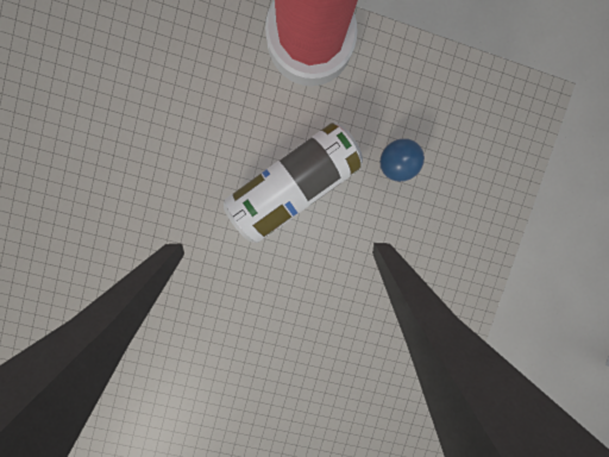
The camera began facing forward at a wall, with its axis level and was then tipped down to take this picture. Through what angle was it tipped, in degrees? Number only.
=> 84
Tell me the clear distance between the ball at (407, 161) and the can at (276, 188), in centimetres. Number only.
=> 2.2
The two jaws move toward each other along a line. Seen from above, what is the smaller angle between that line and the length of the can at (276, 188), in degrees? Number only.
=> 35
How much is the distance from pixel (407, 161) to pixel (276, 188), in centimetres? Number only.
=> 12.6
